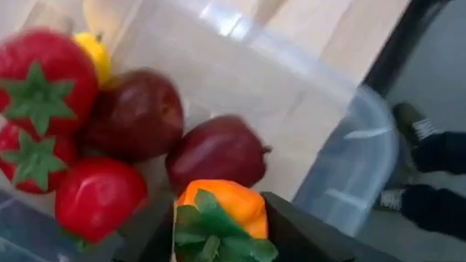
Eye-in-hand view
For alignment with the bin at (339, 154), what lateral step should the arm take?
1: right 14.8 cm
2: left 14.8 cm
Answer:
1
Estimate how much forward motion is left before the fingertips draw level with the bin at (339, 154).
1: 2.7 cm
2: 5.3 cm
3: 20.7 cm
4: 10.4 cm
Answer:
3
